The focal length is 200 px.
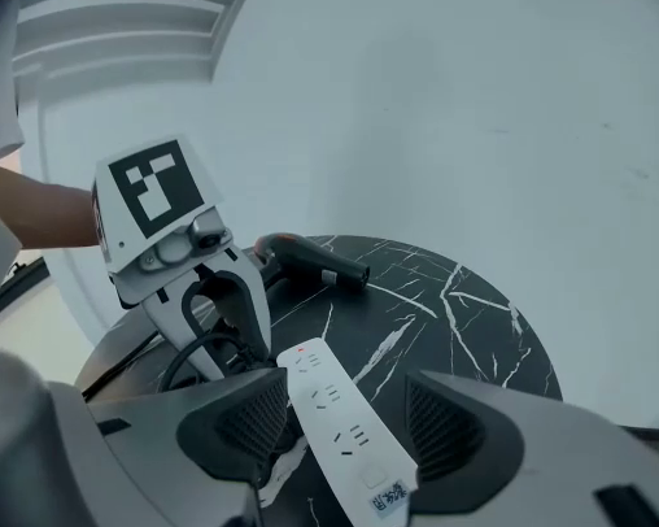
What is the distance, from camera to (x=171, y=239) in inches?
5.21

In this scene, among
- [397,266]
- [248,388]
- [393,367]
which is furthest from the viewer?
[397,266]

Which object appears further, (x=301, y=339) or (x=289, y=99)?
(x=289, y=99)

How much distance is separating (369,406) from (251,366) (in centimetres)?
10.8

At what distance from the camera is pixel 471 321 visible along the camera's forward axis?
0.226 m

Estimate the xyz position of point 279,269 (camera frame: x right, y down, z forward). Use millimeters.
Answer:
(-89, 10, 344)

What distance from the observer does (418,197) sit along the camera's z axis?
1.553ft

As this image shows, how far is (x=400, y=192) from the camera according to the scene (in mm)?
498

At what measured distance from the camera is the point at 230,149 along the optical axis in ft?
2.749

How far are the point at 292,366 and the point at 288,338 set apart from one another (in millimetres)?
73

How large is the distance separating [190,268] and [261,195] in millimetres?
764

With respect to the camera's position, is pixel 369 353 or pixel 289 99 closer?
pixel 369 353

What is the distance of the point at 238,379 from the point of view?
7.0 centimetres

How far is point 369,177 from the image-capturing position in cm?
53.4

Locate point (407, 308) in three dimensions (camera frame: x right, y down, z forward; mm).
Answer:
(117, 67, 273)

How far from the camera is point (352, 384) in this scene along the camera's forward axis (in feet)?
0.505

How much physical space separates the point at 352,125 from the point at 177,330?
61.2 cm

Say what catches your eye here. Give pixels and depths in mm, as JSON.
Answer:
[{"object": "hair dryer", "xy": [310, 261], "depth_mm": 331}]
